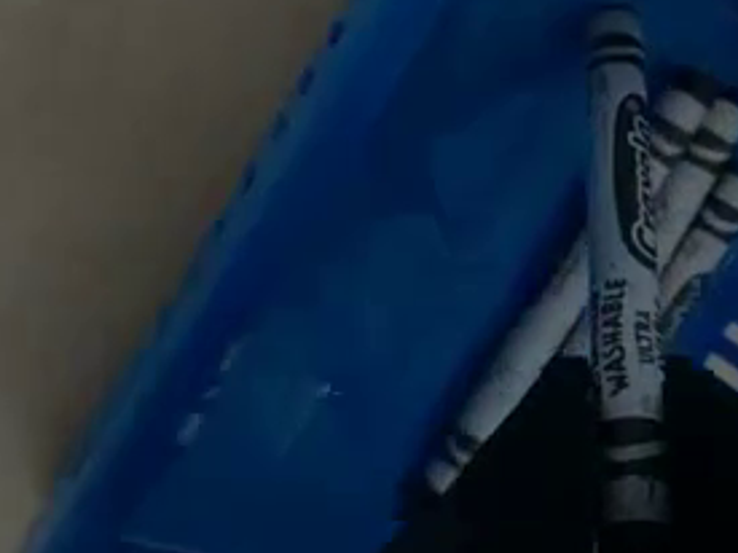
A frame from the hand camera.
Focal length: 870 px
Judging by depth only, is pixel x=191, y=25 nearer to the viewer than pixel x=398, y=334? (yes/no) yes
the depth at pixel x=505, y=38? ~0.130 metres
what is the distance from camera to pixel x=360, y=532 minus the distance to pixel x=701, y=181 ~0.022 metres
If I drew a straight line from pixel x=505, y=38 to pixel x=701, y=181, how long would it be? ~0.042 metres
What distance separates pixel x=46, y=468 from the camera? ~0.142 metres
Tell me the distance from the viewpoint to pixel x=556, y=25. ~0.131 metres
